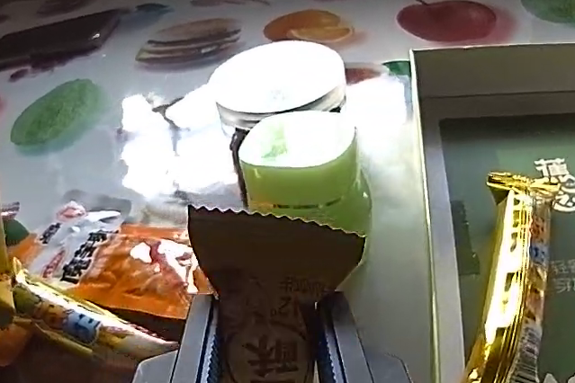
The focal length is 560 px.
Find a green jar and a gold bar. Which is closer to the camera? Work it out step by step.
Green jar: pixel (306, 175), depth ≈ 21.4 cm
Gold bar: pixel (513, 301), depth ≈ 18.8 cm
Compare the depths: 18.8 < 21.4
Closer: gold bar
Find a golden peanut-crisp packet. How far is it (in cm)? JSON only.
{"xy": [274, 346], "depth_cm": 11.0}
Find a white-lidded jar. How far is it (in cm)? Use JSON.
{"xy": [279, 85], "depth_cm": 27.4}
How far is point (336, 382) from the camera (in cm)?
8.9
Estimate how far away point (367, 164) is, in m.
0.305
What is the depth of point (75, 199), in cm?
32.9
